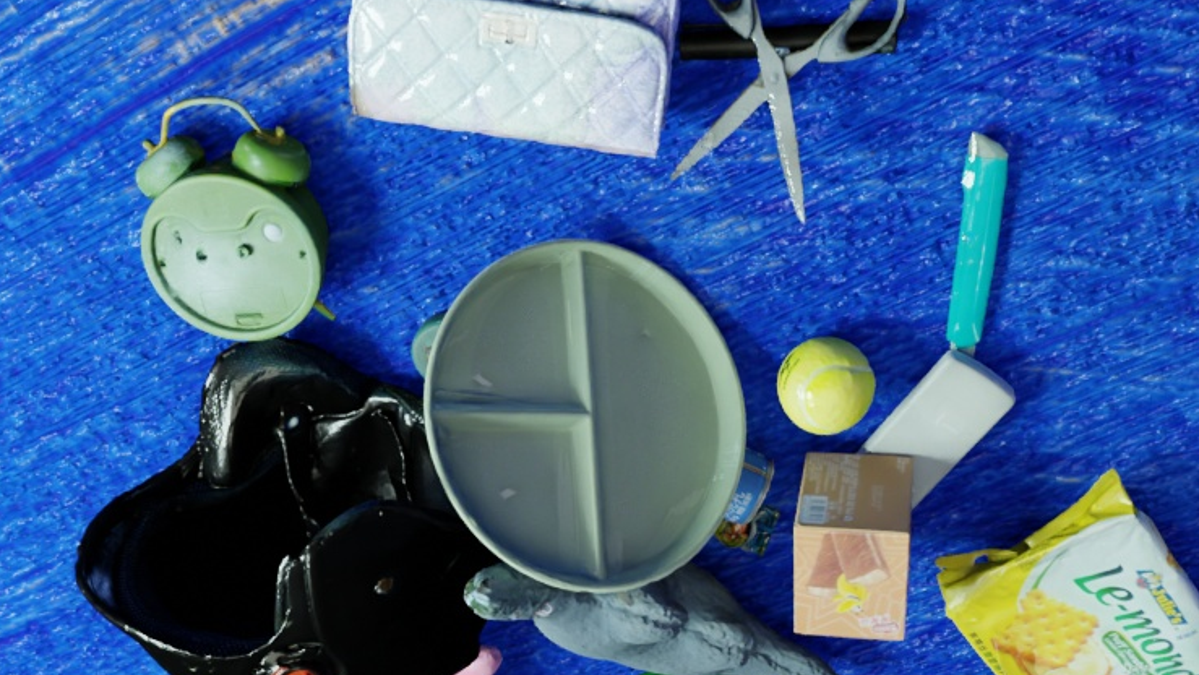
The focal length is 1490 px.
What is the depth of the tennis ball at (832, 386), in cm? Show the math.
Edges: (824, 337), (824, 436)
Physical span parallel to the image plane ~ 6.7 cm
Apparent span = 436 - 337 = 99 px
Depth = focal length * physical span / apparent span = 1490 * 6.7 / 99 = 100.8 cm
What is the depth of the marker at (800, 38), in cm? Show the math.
Edges: (677, 42), (898, 37)
Physical span parallel to the image plane ~ 13.3 cm
Apparent span = sqrt((898 - 677)**2 + (42 - 37)**2) = 221 px
Depth = focal length * physical span / apparent span = 1490 * 13.3 / 221 = 89.7 cm
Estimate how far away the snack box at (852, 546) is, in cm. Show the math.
Edges: (854, 454), (847, 637)
Physical span parallel to the image plane ~ 12.8 cm
Apparent span = sqrt((854 - 847)**2 + (637 - 454)**2) = 183 px
Depth = focal length * physical span / apparent span = 1490 * 12.8 / 183 = 104.2 cm
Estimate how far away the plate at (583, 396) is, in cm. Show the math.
Edges: (583, 240), (583, 591)
Physical span parallel to the image plane ~ 22.8 cm
Apparent span = 591 - 240 = 351 px
Depth = focal length * physical span / apparent span = 1490 * 22.8 / 351 = 96.8 cm
